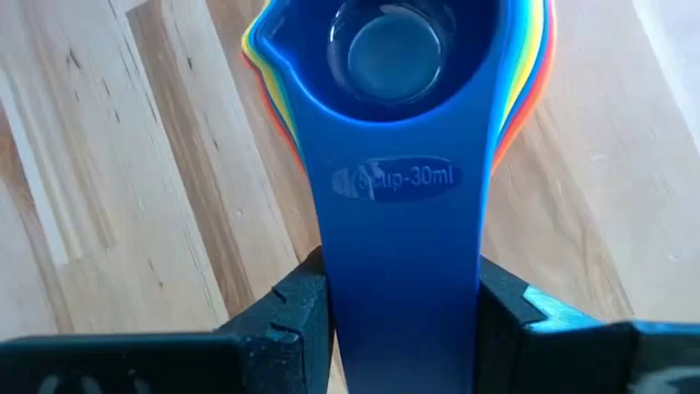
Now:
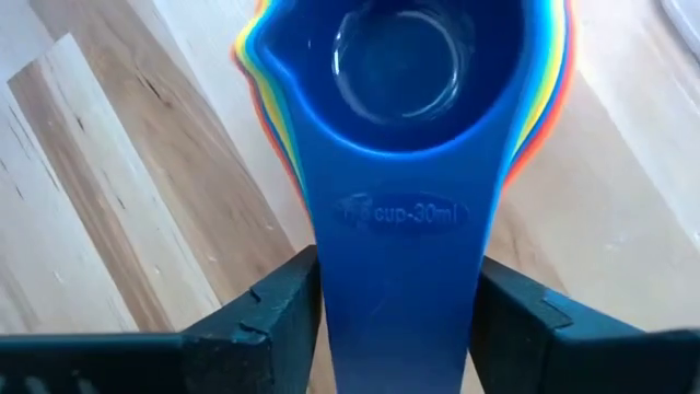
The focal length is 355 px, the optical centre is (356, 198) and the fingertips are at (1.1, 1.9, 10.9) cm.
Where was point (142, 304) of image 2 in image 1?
[220, 246]
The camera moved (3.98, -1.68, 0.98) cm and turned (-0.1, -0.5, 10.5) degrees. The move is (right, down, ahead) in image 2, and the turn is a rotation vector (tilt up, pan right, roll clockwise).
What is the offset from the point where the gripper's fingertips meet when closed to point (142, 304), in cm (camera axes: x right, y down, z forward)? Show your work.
Same point in image 1: (220, 246)
Lens distortion: small
With the camera's turn undone = (220, 246) rotated by (0.1, 0.5, -10.5) degrees = (234, 269)
Shift in x = 234 - 142 = 92 px
Pixels from centre = 234 - 356 = -122 px
Depth = (focal length * move right - pixels from centre * move ahead) / shift = (355 * 3.98 - (-122) * 0.98) / 92 = (1412.9 - (-119.56)) / 92 = 1532.46 / 92 = 16.7 cm
Right of the camera = (x - centre x) * depth / focal length = (142 - 356) * 16.7 / 355 = -10.1 cm
Down from the camera = (y - centre y) * depth / focal length = (304 - 198) * 16.7 / 355 = 5.0 cm
Offset = (right, down, depth) - fingertips = (-10.1, 5.0, 16.7) - (1.1, 1.9, 10.9) = (-11.2, 3.1, 5.8) cm
Is that point where the fingertips would close? no
